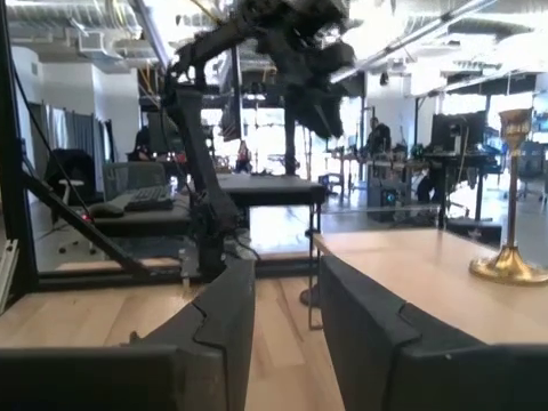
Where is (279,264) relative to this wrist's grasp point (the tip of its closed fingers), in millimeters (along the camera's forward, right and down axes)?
(712, 5, 111)

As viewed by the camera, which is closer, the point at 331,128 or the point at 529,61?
the point at 331,128

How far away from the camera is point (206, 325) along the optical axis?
0.209 feet

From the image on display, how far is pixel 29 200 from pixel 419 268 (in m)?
0.681

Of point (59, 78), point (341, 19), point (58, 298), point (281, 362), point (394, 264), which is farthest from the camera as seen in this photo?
point (59, 78)

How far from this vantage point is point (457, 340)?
63 millimetres

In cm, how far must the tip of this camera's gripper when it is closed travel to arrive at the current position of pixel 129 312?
58.4

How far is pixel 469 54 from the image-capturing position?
524.3 centimetres

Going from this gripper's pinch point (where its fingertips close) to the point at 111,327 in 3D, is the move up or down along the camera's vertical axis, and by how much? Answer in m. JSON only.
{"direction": "down", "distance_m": 0.169}

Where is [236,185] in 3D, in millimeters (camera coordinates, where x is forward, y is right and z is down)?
(1158, -118, -62)

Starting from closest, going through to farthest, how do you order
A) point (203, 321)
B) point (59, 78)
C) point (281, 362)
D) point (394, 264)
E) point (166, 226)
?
1. point (203, 321)
2. point (394, 264)
3. point (281, 362)
4. point (166, 226)
5. point (59, 78)

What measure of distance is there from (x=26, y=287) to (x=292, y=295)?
1.664 ft

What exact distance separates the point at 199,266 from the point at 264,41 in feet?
1.471

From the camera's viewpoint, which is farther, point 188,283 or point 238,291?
point 188,283

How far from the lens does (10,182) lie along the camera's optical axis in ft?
2.112

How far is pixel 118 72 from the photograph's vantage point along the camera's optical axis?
5.192m

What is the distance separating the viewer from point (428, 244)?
50.2 cm

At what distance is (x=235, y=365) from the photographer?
0.065 meters

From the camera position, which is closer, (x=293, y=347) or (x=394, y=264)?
(x=394, y=264)

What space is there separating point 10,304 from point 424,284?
0.687 m

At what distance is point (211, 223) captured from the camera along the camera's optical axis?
2.381 ft

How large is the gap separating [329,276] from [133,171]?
282.7 cm

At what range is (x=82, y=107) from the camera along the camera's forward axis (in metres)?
5.063

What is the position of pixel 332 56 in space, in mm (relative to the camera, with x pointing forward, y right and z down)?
(544, 85, -217)

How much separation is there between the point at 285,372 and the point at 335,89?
40.6cm

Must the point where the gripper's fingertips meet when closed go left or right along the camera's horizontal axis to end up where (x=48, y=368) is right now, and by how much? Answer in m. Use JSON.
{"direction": "left", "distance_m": 0.026}

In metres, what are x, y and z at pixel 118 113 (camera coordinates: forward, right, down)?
(5.215, -2.250, -1.324)
